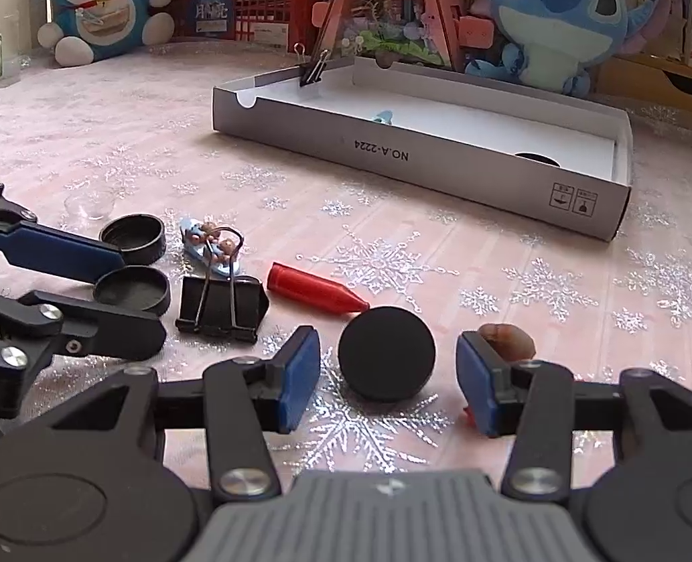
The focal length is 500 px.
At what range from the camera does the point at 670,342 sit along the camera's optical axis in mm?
186

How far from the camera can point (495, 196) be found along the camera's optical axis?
277 mm

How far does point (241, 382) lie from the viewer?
92 mm

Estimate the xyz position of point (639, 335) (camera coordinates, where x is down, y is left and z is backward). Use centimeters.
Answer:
(2.7, -12.8, -19.2)

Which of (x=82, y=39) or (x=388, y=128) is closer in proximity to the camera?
(x=388, y=128)

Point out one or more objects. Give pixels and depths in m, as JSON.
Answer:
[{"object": "black disc", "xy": [387, 353], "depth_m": 0.153}, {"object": "bench", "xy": [667, 274], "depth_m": 0.229}, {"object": "red crayon", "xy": [315, 289], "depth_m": 0.198}, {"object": "binder clip", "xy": [222, 305], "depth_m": 0.184}, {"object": "shallow black cap", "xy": [132, 291], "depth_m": 0.195}]

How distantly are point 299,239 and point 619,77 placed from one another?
46.3 centimetres

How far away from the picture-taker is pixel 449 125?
1.357 feet

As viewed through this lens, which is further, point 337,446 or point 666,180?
point 666,180

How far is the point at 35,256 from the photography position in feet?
0.569

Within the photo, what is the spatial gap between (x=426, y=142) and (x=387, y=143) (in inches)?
1.02

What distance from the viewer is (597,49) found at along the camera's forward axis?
0.412 meters

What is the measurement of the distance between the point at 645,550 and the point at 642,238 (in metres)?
0.269

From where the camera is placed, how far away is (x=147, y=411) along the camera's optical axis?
80 mm

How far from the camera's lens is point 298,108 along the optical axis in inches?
12.42

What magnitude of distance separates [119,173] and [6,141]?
15.7 centimetres

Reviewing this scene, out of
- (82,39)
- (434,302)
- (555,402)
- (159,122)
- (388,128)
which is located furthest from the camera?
(82,39)

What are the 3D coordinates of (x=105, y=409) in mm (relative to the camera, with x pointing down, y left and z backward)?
(24, 44, -82)
